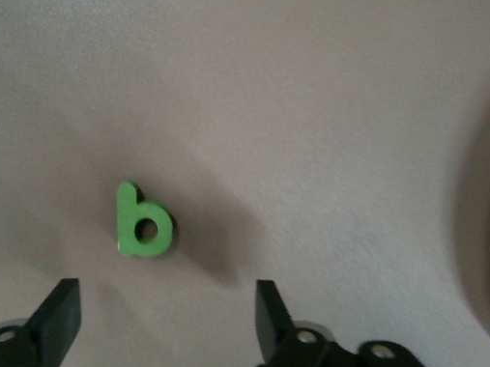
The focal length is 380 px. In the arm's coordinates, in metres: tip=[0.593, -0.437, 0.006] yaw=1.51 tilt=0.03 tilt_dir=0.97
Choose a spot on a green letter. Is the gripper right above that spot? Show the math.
Green letter: at (134, 213)
Where the gripper would land: (167, 298)
Gap right in the picture ≈ -0.013 m
Gap up in the picture ≈ 0.042 m
Picture right, in the arm's axes = (cos(yaw), sin(yaw)) = (cos(1.51), sin(1.51)) = (0.061, 0.998)
Picture up, in the arm's axes = (-sin(yaw), cos(yaw)) = (-0.998, 0.061)
Move = gap right · picture right + gap up · picture up = -0.013 · (0.061, 0.998) + 0.042 · (-0.998, 0.061) = (-0.043, -0.010) m
Goal = tip + move = (0.593, -0.437) + (-0.043, -0.010) = (0.550, -0.447) m
Length of the move = √((-0.043)² + (-0.010)²) = 0.044 m
Lined up (within 0.02 m)? 0.044 ≥ 0.02, so no
